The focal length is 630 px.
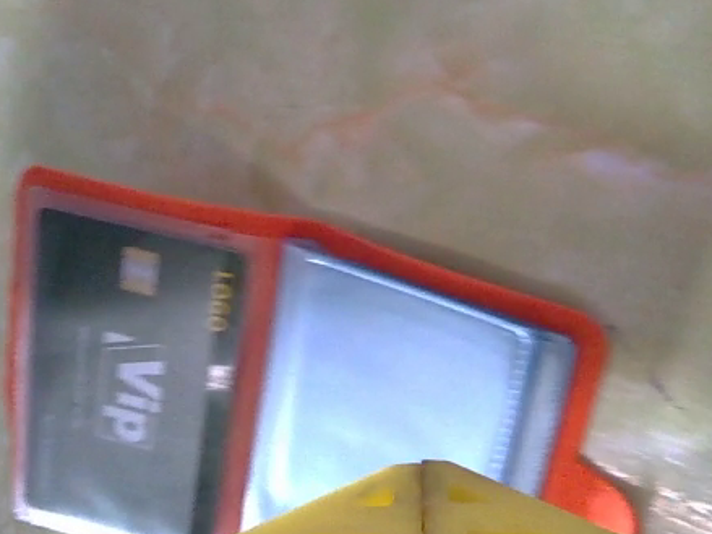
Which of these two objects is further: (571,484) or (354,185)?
(354,185)

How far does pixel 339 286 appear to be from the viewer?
14.0 cm

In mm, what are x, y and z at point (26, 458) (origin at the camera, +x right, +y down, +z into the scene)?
(-89, 52, 181)

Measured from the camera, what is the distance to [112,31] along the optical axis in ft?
0.609

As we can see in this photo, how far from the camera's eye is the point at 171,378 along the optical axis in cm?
16.2

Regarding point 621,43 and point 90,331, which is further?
point 90,331

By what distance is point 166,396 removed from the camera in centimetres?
16.4

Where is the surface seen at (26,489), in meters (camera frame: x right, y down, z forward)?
(-0.091, 0.061, 0.184)

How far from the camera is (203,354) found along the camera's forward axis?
158 millimetres

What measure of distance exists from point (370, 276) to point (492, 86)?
47 mm

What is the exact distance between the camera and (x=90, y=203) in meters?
0.154

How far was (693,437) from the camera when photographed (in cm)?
11.2

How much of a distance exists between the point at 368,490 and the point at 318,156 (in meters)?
0.088

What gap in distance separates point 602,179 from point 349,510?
7.5 cm

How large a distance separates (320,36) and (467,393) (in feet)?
0.283

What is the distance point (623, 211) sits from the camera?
113 millimetres

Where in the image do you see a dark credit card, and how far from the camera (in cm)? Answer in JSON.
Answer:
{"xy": [122, 377], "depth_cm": 16.6}

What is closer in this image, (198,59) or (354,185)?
(354,185)
